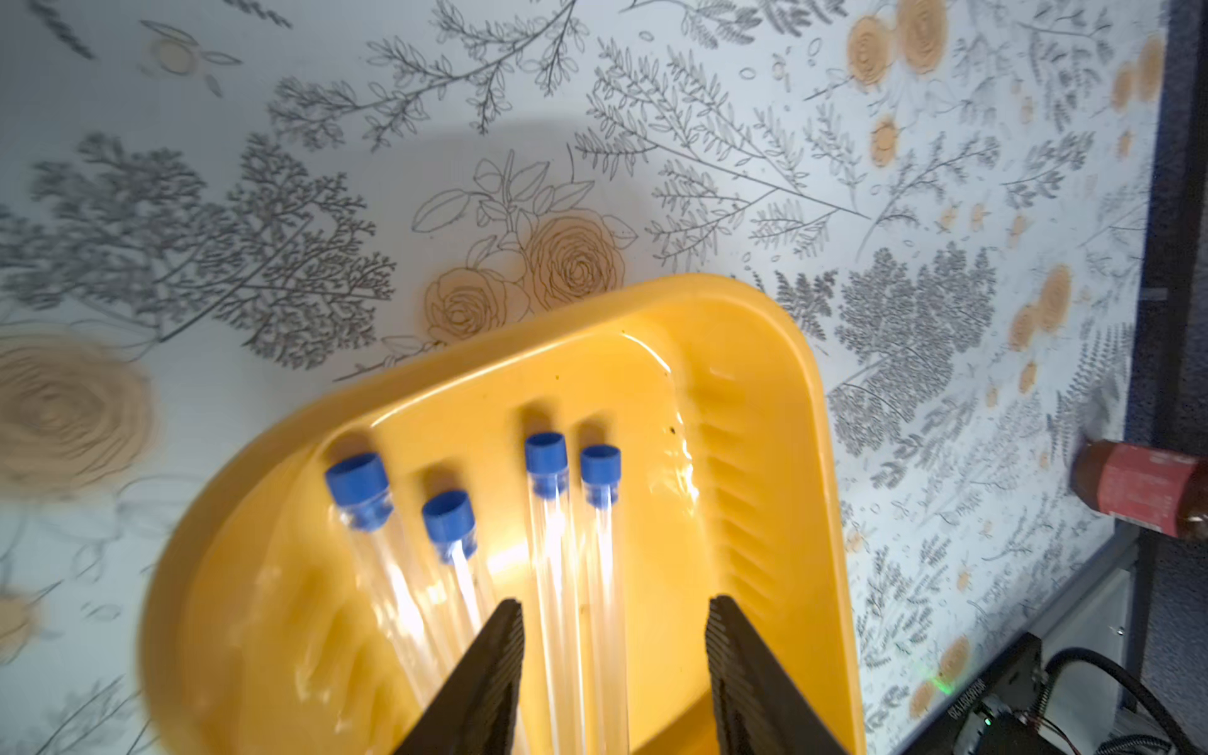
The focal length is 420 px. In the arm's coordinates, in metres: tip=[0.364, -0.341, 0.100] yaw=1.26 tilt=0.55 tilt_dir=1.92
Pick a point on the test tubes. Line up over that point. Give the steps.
Test tubes: at (546, 523)
Where the gripper would land: (527, 492)
Error right in the image: about 0.007 m
Error up in the image: about -0.013 m
Image right, in the arm's axes = (cos(yaw), sin(yaw)) = (cos(1.26), sin(1.26)) = (0.306, 0.952)
Image up, in the arm's axes = (-sin(yaw), cos(yaw)) = (-0.952, 0.306)
Move = error right * image right + error up * image up = 0.007 * (0.306, 0.952) + (-0.013) * (-0.952, 0.306) = (0.015, 0.003) m
Goal = tip + move = (0.364, -0.341) + (0.015, 0.003) = (0.379, -0.338) m
Distance to move = sqrt(0.015^2 + 0.003^2) = 0.015 m
Lined up before moving (within 0.02 m)? 0.015 < 0.02, so yes
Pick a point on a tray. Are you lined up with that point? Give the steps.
Tray: at (739, 471)
Where the gripper would land: (527, 492)
Error right in the image: about 0.079 m
Error up in the image: about 0.005 m
Image right, in the arm's axes = (cos(yaw), sin(yaw)) = (cos(1.26), sin(1.26)) = (0.306, 0.952)
Image up, in the arm's axes = (-sin(yaw), cos(yaw)) = (-0.952, 0.306)
Move = error right * image right + error up * image up = 0.079 * (0.306, 0.952) + 0.005 * (-0.952, 0.306) = (0.019, 0.077) m
Goal = tip + move = (0.364, -0.341) + (0.019, 0.077) = (0.383, -0.264) m
Distance to move = sqrt(0.019^2 + 0.077^2) = 0.079 m
Lined up (within 0.02 m)? 0.079 >= 0.02, so no
